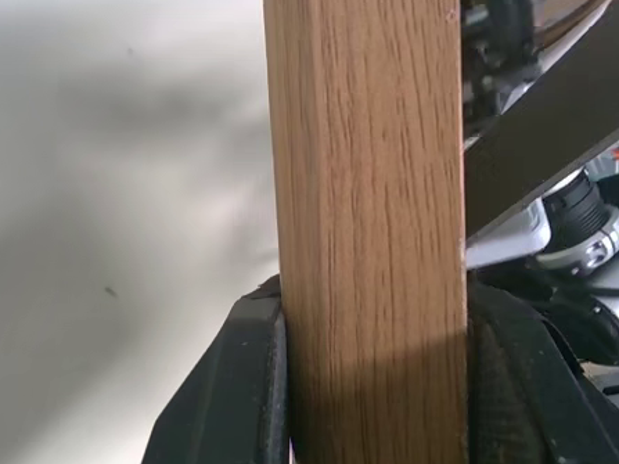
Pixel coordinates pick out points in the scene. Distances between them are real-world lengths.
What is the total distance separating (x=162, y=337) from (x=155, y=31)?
16.9 centimetres

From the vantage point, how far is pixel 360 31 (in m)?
0.076

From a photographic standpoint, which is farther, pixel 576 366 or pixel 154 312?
pixel 154 312

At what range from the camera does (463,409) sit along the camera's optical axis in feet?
0.246

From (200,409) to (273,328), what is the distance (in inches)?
0.70

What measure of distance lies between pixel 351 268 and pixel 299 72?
0.095 feet

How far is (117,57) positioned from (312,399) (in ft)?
0.788

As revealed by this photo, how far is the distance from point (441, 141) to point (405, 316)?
0.024m

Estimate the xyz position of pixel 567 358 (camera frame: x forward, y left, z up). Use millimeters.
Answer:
(71, -34, -17)

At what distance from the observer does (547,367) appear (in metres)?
0.065

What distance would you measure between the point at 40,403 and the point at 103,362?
0.028 meters

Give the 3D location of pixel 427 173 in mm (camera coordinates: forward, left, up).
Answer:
(75, -16, 8)

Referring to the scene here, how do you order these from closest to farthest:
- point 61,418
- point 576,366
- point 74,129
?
1. point 576,366
2. point 61,418
3. point 74,129

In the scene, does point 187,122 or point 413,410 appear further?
point 187,122

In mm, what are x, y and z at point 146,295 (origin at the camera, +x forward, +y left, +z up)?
(236, 70, -28)

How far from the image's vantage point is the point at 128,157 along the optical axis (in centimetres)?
25.4

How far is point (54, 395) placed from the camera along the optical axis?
7.42 inches

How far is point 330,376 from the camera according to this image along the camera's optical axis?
0.075 m

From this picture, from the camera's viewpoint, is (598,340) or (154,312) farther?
(598,340)

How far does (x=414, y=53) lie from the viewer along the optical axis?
7.5 cm

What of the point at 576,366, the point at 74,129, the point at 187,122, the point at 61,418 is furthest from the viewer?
the point at 187,122

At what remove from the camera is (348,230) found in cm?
7.5

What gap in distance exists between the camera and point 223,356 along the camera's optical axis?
0.072 m
